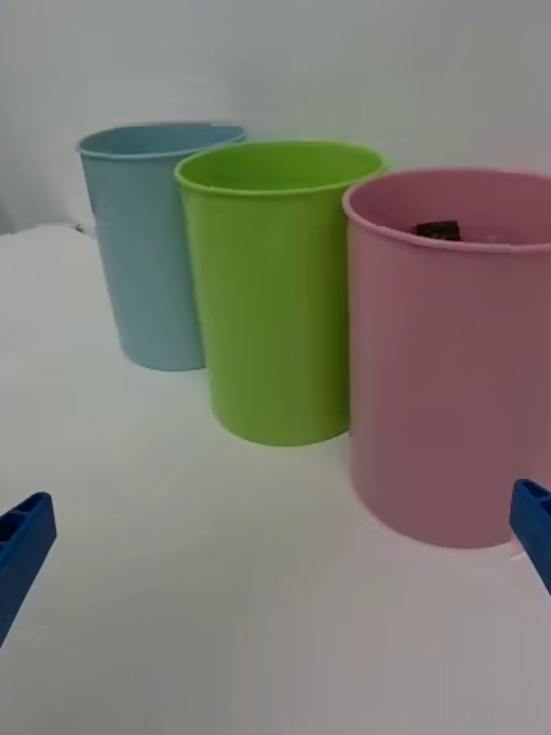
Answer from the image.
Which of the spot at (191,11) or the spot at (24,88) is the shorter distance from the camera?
the spot at (191,11)
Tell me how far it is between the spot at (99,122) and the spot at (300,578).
70.0 cm
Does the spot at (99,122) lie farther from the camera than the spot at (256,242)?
yes
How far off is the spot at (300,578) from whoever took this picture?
40.8 cm
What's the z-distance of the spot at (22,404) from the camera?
59.0 cm
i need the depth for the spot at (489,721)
32.6 cm
